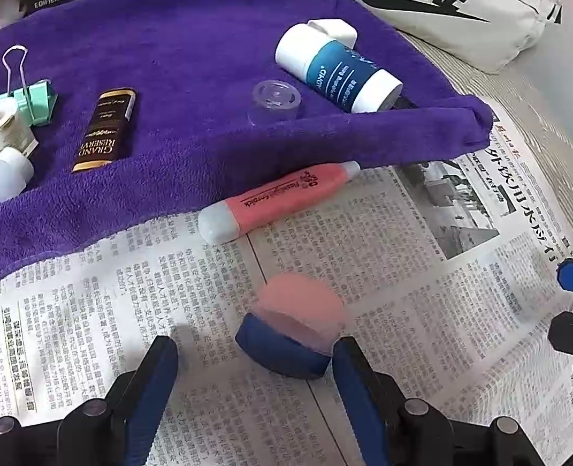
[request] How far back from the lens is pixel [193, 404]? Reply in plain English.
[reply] Approximately 10.7 centimeters.
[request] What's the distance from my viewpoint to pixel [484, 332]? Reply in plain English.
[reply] Its depth is about 14.7 centimeters.
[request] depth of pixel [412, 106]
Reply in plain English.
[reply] It's roughly 20.1 centimeters from the lens.
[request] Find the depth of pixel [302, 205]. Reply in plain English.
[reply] Roughly 15.4 centimeters from the viewpoint.
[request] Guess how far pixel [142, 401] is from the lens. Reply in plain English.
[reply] About 7.2 centimeters.
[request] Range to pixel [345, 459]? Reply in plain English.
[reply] I'd estimate 10.5 centimeters.
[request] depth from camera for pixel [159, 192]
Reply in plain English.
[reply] About 12.4 centimeters from the camera.
